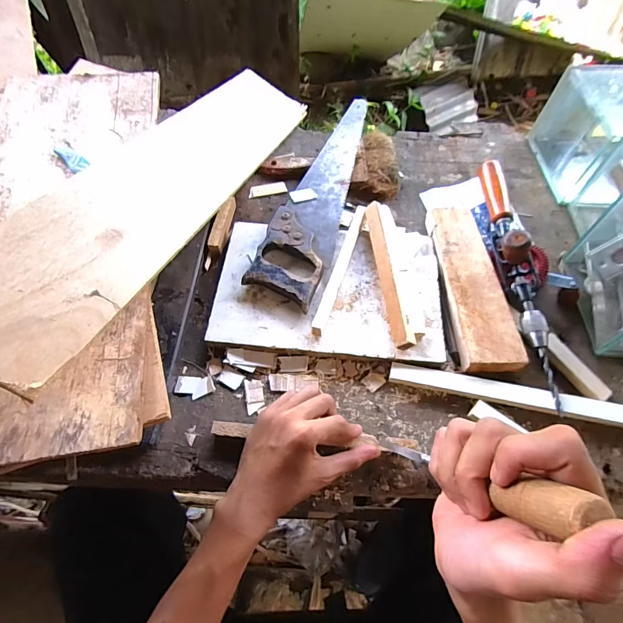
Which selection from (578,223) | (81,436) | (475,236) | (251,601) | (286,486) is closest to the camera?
(81,436)

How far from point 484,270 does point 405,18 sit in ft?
6.93

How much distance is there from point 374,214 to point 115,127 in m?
0.36

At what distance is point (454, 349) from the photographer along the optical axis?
0.45 metres

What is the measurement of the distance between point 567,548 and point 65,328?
349 mm

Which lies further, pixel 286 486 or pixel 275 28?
pixel 275 28

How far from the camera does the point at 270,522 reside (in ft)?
1.07

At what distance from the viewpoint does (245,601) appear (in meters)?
0.89

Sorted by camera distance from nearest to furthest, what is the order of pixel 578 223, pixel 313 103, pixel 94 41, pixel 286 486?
1. pixel 286 486
2. pixel 578 223
3. pixel 94 41
4. pixel 313 103

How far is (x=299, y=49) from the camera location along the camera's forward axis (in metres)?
1.95

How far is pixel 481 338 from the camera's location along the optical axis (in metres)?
0.43

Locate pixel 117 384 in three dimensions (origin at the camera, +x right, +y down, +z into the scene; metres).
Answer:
(-0.164, 0.062, 0.315)

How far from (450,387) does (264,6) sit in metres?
2.22

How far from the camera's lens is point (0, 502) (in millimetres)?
1100

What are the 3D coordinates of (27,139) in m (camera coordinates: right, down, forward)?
(-0.360, -0.217, 0.471)

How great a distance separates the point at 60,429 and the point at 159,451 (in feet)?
0.38

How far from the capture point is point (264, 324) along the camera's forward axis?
1.468ft

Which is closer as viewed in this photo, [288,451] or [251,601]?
[288,451]

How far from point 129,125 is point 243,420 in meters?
0.42

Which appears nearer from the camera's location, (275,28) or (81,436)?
(81,436)

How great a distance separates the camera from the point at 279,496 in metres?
0.33

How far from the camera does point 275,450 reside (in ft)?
1.10

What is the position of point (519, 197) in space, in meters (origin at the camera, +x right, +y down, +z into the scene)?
(0.337, -0.185, 0.602)
